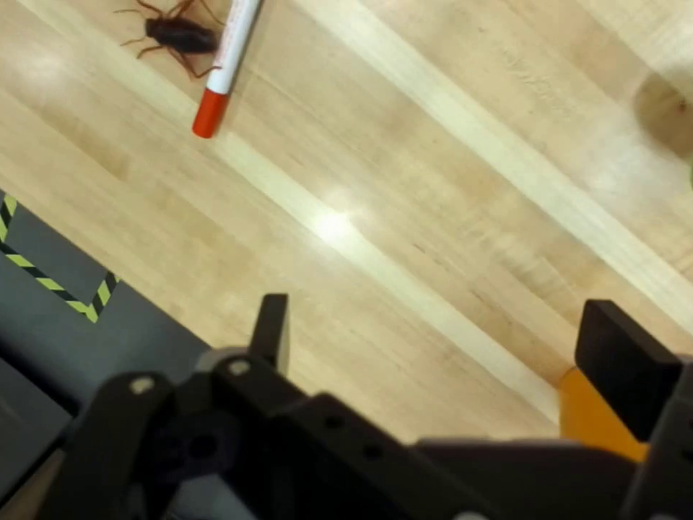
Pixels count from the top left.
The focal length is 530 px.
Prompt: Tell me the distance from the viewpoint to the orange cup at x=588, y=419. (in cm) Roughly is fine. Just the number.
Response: 37

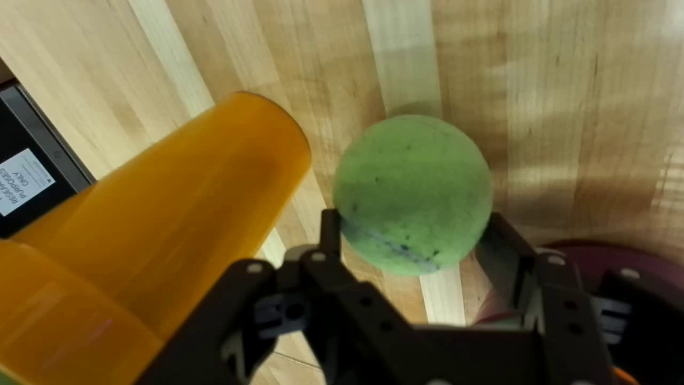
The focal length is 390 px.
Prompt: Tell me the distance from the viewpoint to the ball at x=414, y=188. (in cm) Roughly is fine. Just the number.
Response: 13

